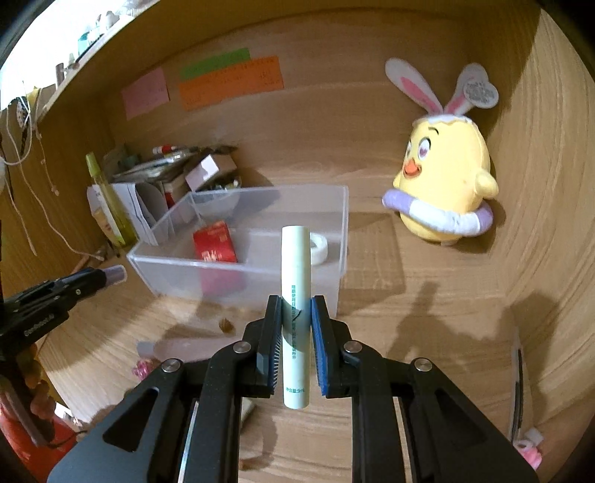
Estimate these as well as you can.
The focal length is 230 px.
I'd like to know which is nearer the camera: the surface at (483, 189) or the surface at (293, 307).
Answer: surface at (293, 307)
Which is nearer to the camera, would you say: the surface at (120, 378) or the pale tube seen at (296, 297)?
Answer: pale tube seen at (296, 297)
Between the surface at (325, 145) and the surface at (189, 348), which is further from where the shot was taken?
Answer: surface at (325, 145)
